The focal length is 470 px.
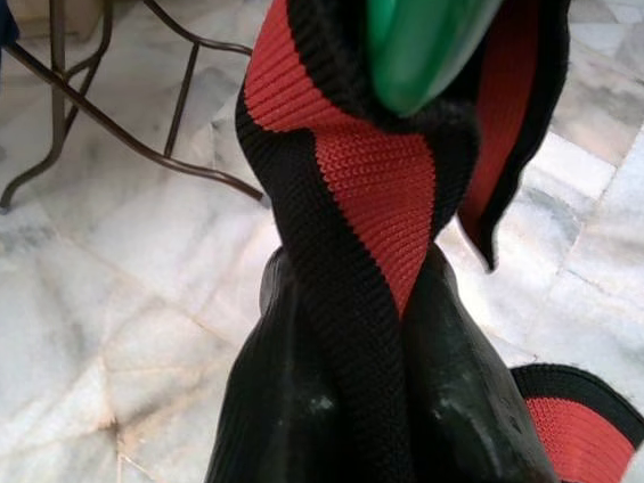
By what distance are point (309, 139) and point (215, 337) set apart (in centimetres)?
79.4

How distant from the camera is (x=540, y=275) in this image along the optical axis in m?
0.83

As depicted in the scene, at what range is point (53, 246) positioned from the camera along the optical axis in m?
0.95

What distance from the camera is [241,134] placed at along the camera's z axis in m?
0.07

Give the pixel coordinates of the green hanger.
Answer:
[432, 30]

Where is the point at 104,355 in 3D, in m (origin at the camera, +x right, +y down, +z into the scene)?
(-0.381, 0.201, 0.811)

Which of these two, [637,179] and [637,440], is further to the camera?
[637,179]

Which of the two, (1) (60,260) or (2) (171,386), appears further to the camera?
(1) (60,260)

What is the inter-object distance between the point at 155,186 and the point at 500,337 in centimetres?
76.4

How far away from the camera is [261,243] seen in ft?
2.98

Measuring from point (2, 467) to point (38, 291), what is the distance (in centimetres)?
31.2

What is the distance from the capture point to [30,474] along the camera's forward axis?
718mm

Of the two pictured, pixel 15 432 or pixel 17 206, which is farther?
pixel 17 206

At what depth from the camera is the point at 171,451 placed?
714 mm

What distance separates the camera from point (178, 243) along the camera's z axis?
927 millimetres

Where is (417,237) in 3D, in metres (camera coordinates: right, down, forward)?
(0.013, -0.001, 0.061)

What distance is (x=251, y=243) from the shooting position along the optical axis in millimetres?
911

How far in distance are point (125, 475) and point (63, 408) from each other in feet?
0.55
